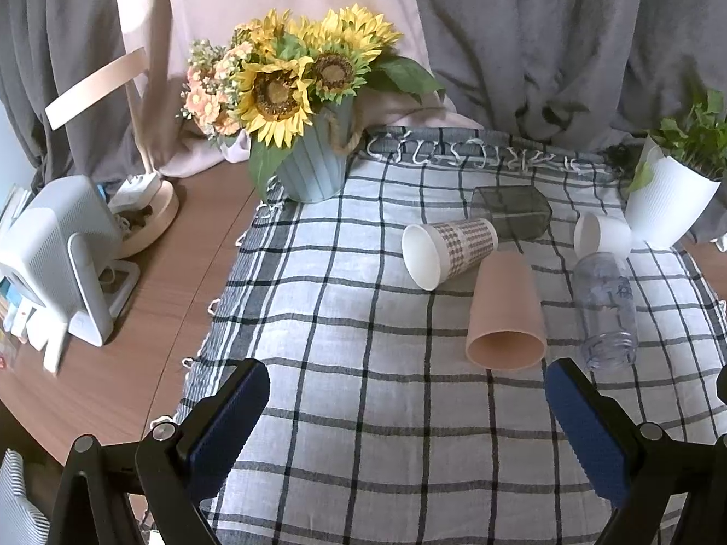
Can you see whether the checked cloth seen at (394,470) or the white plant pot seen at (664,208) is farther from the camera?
The white plant pot

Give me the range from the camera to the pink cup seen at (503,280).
Around 31.3 cm

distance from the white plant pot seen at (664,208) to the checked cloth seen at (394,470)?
Around 48.4 cm

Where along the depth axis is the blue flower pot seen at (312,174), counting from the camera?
Around 43.3 cm

